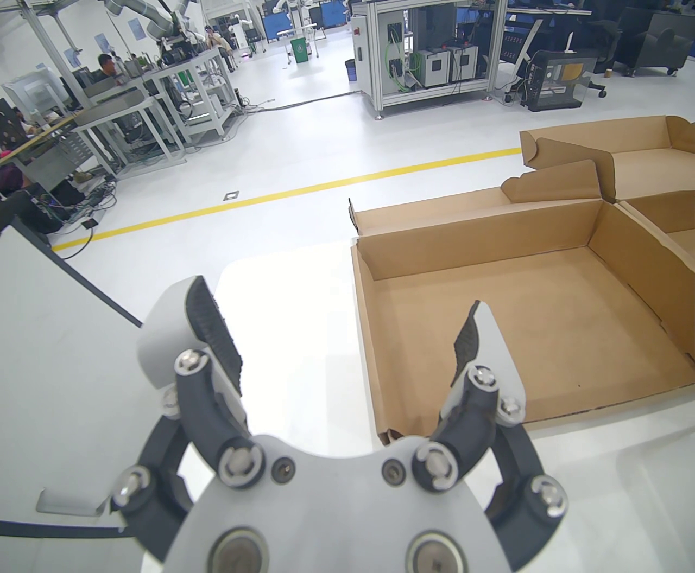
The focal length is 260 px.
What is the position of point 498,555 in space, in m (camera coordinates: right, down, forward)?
(0.031, 0.052, 0.046)

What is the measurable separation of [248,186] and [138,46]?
4.324m

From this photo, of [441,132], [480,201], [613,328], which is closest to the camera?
[613,328]

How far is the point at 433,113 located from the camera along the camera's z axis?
8.179ft

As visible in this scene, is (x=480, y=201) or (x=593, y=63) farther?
(x=593, y=63)

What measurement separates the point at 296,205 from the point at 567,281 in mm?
1770

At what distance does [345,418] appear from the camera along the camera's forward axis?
0.836 feet

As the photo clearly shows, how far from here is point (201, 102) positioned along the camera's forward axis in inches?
118.25

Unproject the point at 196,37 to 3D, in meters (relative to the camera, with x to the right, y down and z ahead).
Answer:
(-1.760, -3.108, 2.948)

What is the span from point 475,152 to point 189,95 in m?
3.446

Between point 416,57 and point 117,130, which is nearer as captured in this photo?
point 416,57

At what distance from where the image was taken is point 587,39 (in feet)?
6.063

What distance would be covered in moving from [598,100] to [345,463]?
3744mm

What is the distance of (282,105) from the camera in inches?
138.43

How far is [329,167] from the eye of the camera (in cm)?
214.2

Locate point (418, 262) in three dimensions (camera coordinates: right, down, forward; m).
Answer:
(0.106, -0.036, 0.344)

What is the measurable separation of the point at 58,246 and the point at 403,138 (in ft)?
10.696

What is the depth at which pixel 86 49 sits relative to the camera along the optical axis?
11.328ft

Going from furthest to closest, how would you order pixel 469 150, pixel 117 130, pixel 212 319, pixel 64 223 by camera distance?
pixel 117 130, pixel 64 223, pixel 469 150, pixel 212 319

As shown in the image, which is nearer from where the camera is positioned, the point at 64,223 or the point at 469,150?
the point at 469,150

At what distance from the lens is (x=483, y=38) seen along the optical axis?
2.333 meters

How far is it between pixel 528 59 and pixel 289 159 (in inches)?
92.51

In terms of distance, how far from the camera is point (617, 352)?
23.8 cm
